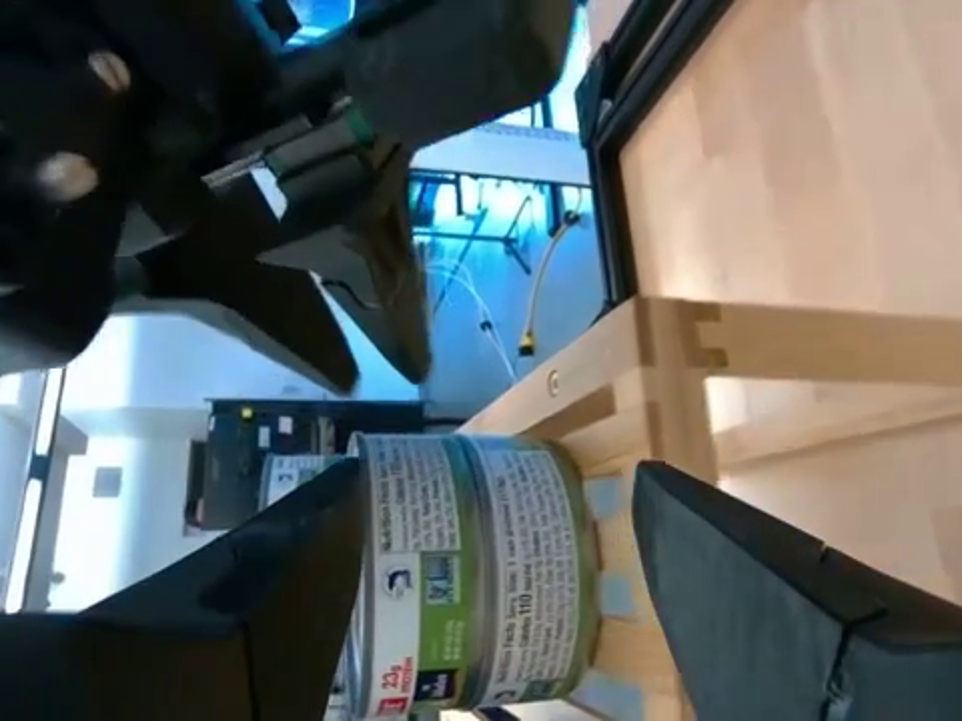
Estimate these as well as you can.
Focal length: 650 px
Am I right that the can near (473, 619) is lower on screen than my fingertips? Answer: yes
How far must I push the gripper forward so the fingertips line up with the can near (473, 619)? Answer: about 4.4 centimeters
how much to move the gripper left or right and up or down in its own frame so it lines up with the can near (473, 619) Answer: 0.3 centimeters to the left; 6.8 centimeters down
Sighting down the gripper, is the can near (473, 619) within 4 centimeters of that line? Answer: no
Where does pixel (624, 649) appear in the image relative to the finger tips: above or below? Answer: below
